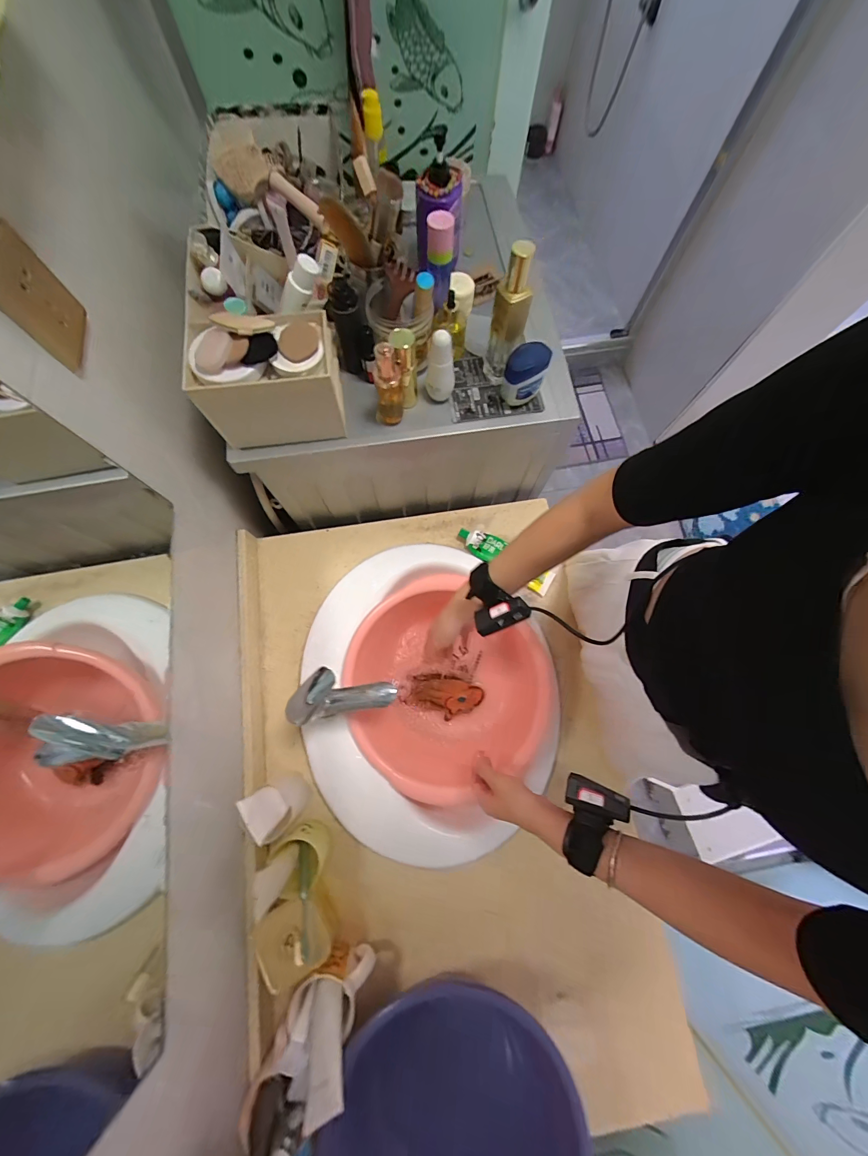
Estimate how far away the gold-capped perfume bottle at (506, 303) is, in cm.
54.9
